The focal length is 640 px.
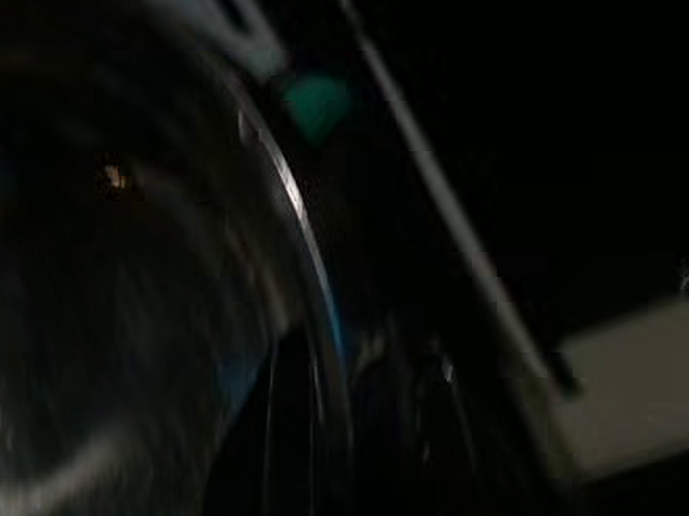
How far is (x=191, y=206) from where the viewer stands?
12.6cm

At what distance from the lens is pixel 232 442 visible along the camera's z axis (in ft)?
0.270

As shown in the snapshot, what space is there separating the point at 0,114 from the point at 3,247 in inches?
1.30

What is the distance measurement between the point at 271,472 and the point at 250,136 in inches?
1.81

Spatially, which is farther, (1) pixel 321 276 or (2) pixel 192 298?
(2) pixel 192 298

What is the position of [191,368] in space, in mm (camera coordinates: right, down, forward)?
(-32, 23, 131)

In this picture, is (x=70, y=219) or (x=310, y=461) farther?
(x=70, y=219)

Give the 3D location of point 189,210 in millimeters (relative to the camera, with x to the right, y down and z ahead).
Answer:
(-32, -10, 127)

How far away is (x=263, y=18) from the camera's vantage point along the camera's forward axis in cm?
72.9

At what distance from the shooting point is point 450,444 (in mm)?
82

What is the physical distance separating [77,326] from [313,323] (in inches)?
3.26

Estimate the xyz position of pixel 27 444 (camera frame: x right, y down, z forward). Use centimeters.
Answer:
(-7.6, 4.5, 14.9)

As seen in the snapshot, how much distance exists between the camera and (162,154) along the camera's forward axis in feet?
0.410

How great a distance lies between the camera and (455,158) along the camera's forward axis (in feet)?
2.980

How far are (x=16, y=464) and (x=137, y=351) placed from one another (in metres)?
0.046

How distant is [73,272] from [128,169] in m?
0.030

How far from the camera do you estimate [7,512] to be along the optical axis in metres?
0.149

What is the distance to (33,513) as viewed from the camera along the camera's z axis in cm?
14.6

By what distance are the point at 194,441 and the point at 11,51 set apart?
3.53 inches

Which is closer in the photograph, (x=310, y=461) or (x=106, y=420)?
(x=310, y=461)

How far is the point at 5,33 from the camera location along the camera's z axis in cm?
12.4
